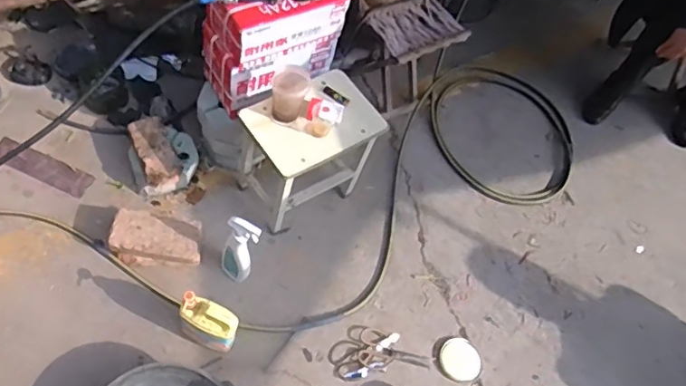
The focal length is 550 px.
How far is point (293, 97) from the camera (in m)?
1.365
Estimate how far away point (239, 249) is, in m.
1.456
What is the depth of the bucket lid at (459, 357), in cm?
155.9
